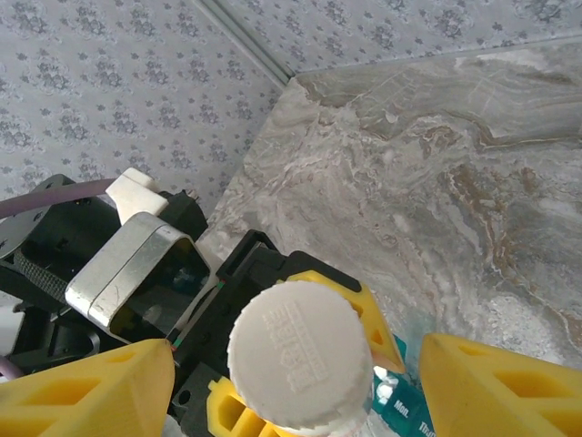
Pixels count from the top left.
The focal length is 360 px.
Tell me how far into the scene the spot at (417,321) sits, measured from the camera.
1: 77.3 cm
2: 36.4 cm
2
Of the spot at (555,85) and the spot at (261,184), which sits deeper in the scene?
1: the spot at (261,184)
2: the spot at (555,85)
1
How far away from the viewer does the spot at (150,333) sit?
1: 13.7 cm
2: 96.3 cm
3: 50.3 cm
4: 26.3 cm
1
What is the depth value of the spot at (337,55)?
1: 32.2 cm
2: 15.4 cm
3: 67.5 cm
3
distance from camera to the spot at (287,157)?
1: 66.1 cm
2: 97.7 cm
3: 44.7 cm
1
